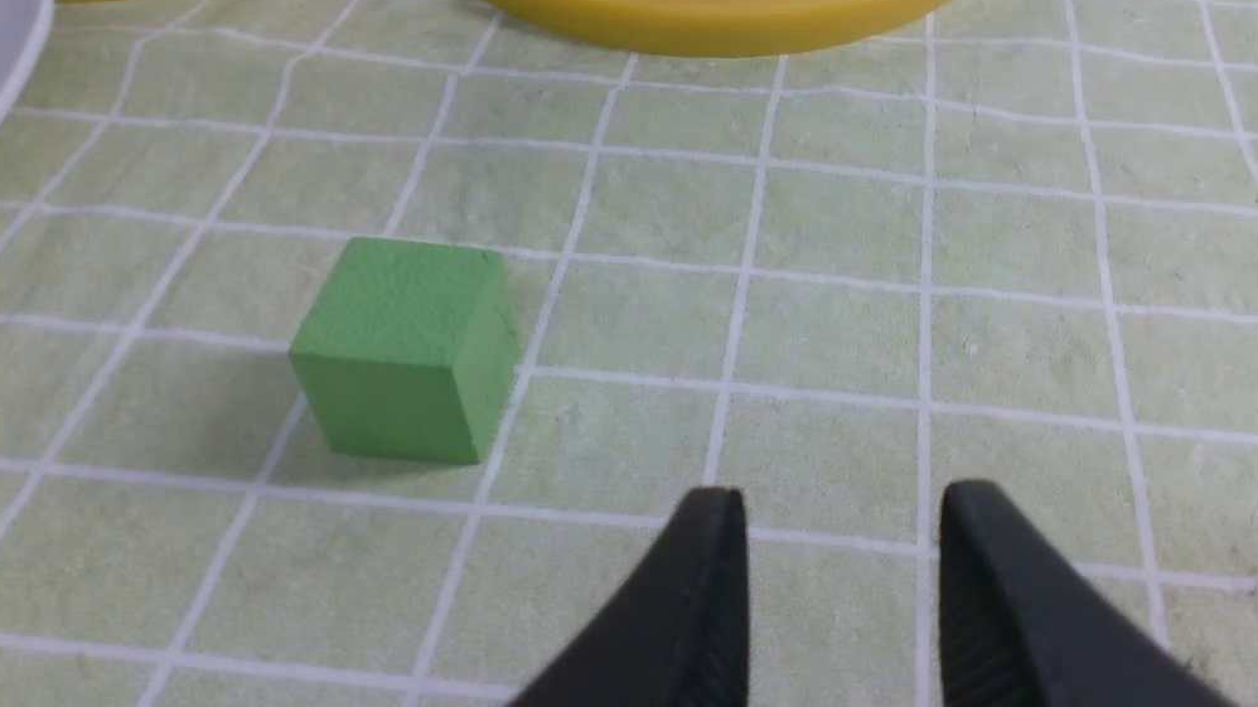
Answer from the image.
Width across the green cube at pixel (402,352), please. In centimetres, please. Roughly is fine. Answer: About 5 centimetres.
Depth estimate for the green cube at pixel (402,352), please. In centimetres, please. Roughly is fine. Answer: About 23 centimetres.
